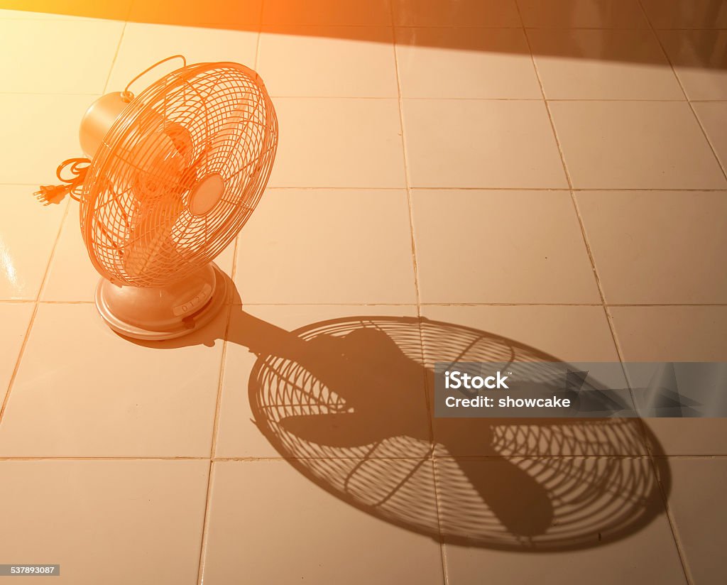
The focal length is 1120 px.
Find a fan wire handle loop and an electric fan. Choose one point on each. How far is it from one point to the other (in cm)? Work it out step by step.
Fan wire handle loop: pixel (150, 69), depth ≈ 135.1 cm
Electric fan: pixel (169, 192), depth ≈ 138.3 cm
Gap in the image plane ≈ 14.8 cm
Depth gap = 138.3 − 135.1 = 3.2 cm
Total distance = √(gap in the image plane² + depth gap²) = √(14.8² + 3.2²) = 15.1 cm
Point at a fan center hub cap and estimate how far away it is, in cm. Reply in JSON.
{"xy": [206, 194], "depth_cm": 143.1}
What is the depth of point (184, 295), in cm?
165.8
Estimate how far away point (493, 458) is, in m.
1.575
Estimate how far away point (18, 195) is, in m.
1.865
